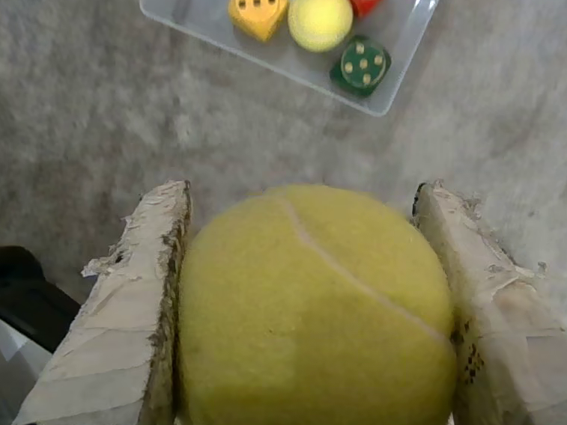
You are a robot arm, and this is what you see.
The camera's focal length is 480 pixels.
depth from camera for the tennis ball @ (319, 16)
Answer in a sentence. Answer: The camera sees the tennis ball @ (319, 16) at a depth of 47.8cm.
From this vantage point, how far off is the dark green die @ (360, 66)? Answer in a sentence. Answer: The camera is separated from the dark green die @ (360, 66) by 49.1cm.
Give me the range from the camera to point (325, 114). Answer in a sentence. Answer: In this image, the depth of point (325, 114) is roughly 54.9cm.
